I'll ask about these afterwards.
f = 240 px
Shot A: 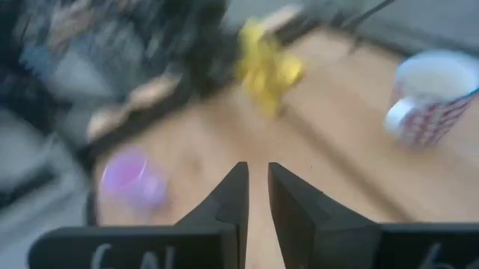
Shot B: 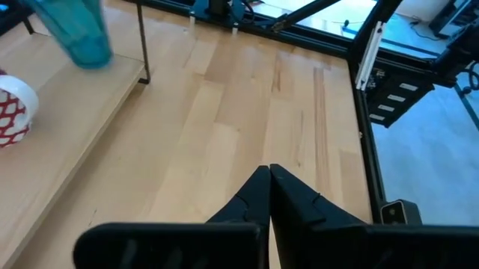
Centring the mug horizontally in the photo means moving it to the right.
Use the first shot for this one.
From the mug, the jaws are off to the left as seen in the photo.
